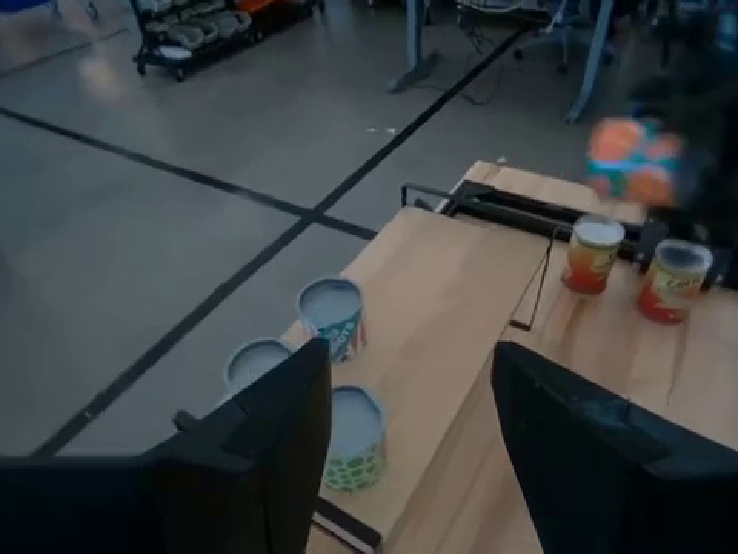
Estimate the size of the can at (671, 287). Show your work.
True size ≈ 11.5 cm
Edge pixels: (659, 320), (689, 241)
Size in pixels = √((689 - 659)² + (320 - 241)²) = 85 px
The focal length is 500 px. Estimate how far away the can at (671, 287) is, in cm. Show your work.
Depth = focal length × true size / size in pixels = 500 × 11.5 / 85 = 67.6 cm
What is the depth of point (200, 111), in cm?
344.5
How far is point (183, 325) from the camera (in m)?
1.958
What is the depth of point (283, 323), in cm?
194.2
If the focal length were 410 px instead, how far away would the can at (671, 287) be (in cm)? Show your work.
Depth = focal length × true size / size in pixels = 410 × 11.5 / 85 = 55.5 cm
